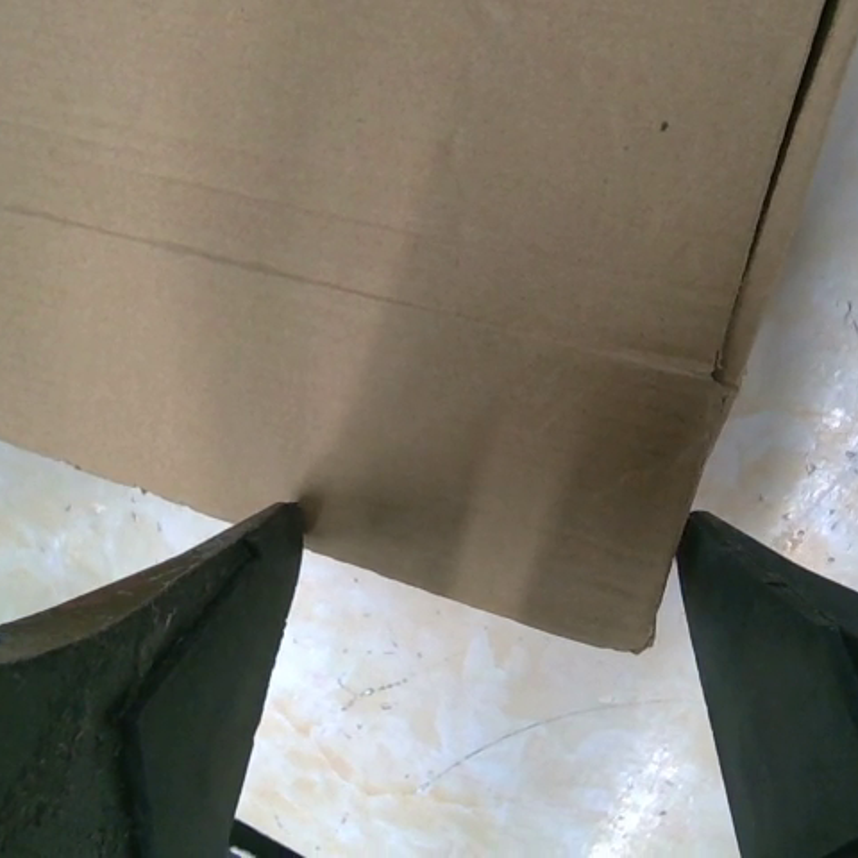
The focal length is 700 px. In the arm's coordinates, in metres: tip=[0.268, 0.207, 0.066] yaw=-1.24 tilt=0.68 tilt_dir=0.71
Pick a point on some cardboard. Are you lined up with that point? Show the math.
Cardboard: at (420, 269)
Where the gripper would land if lowered straight down: (481, 529)
Error right in the picture ≈ -0.011 m
Error up in the picture ≈ 0.054 m
Picture right, in the arm's axes = (cos(yaw), sin(yaw)) = (cos(-1.24), sin(-1.24)) = (0.325, -0.946)
Picture up, in the arm's axes = (-sin(yaw), cos(yaw)) = (0.946, 0.325)
Move = error right * picture right + error up * picture up = -0.011 * (0.325, -0.946) + 0.054 * (0.946, 0.325) = (0.048, 0.028) m
Goal = tip + move = (0.268, 0.207) + (0.048, 0.028) = (0.316, 0.235) m
Distance to move = sqrt(0.048^2 + 0.028^2) = 0.056 m
Lined up (within 0.02 m)? 0.056 >= 0.02, so no
